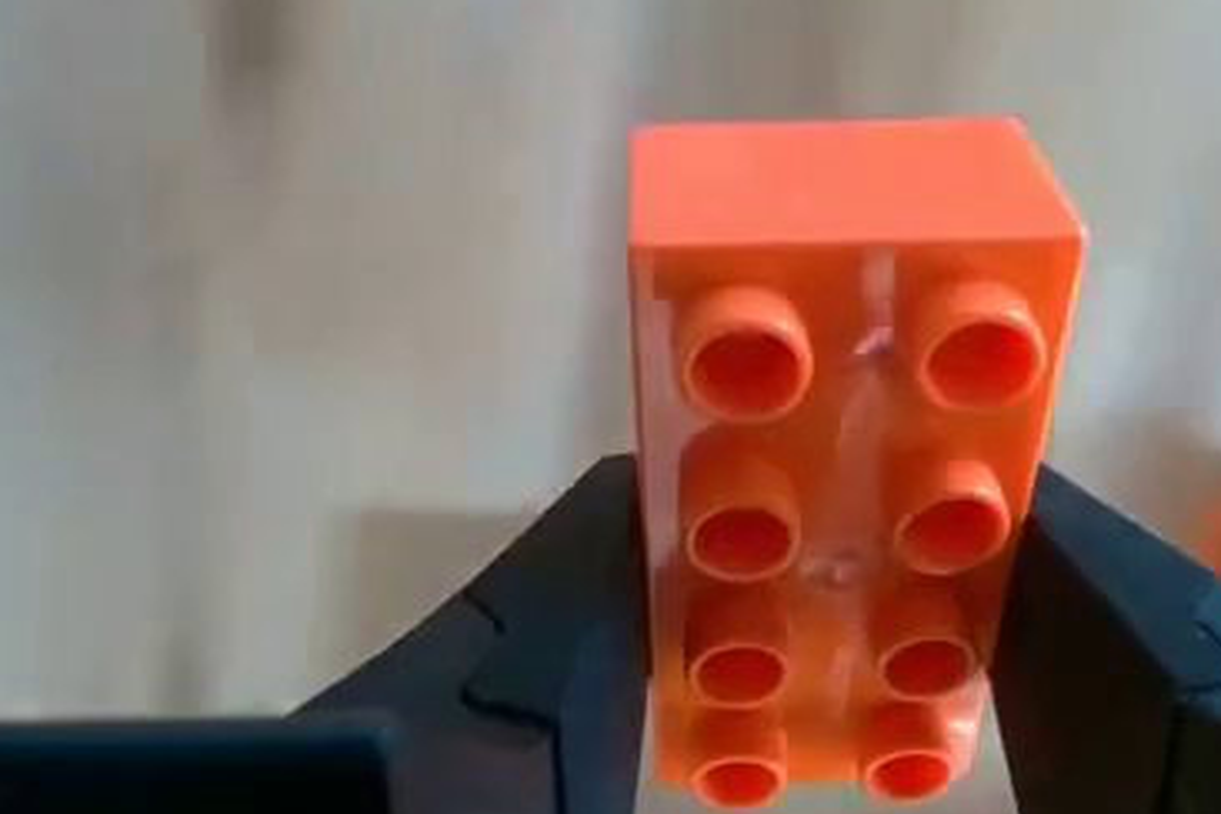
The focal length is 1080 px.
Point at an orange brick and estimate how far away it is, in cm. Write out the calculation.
Position in the image: (852, 428)
Opposite edges: (638, 463), (1039, 463)
Apparent span = 1039 - 638 = 401 px
Real span: about 3.0 cm
Distance from the camera = focal length * real span / apparent span = 1080 * 3.0 / 401 = 8.1 cm
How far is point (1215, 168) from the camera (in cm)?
20.0
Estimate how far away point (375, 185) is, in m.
0.156
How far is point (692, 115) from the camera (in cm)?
16.8
